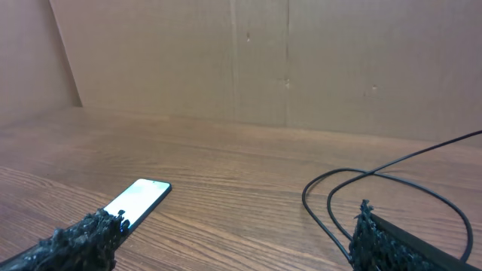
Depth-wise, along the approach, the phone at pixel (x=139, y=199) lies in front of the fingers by 9.8 in.
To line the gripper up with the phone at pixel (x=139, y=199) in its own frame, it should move 6.5 in to the left and 7.6 in down.
